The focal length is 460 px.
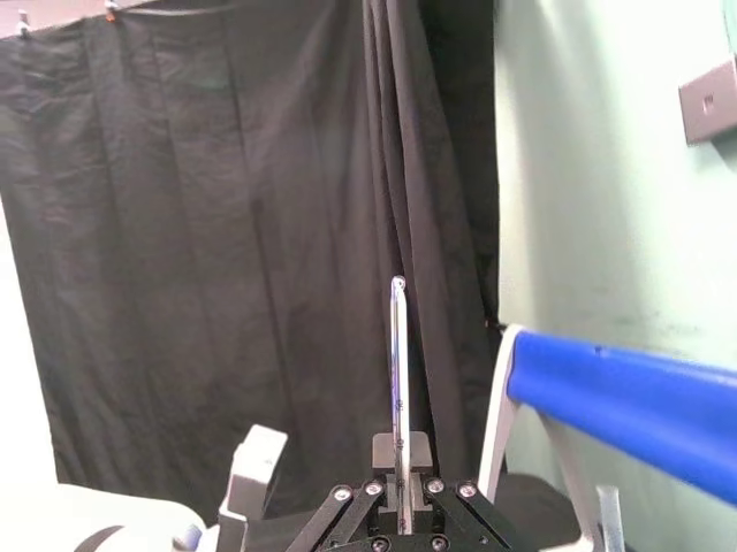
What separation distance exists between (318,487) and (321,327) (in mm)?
414

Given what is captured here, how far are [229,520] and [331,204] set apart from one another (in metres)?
0.95

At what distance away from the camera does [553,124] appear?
39.96 inches

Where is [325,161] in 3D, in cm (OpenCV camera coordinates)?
(-12.3, -31.5, 117.1)

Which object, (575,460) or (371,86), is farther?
(371,86)

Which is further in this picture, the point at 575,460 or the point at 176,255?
the point at 176,255

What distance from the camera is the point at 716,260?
2.181ft

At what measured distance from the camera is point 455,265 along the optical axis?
89.6 cm

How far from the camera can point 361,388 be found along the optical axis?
1149mm

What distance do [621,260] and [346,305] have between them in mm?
627

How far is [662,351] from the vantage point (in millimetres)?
790

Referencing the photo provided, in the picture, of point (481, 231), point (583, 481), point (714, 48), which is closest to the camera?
point (583, 481)

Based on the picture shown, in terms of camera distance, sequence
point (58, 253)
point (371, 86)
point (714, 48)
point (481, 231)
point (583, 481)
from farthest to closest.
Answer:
point (58, 253) > point (481, 231) > point (371, 86) > point (714, 48) > point (583, 481)

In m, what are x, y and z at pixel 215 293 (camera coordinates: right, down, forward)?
(-0.412, 0.027, 1.187)

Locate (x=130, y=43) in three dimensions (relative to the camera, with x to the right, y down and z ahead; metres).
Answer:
(-0.653, -0.649, 1.210)

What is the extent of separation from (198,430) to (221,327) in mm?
280

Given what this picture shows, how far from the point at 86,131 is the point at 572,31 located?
1225 millimetres

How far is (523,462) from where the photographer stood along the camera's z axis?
4.169 ft

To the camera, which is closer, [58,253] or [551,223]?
[551,223]

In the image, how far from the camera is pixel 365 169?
3.757ft

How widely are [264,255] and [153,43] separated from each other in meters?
0.65

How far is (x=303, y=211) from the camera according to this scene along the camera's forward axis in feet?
3.85

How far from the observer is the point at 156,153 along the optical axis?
1.20m
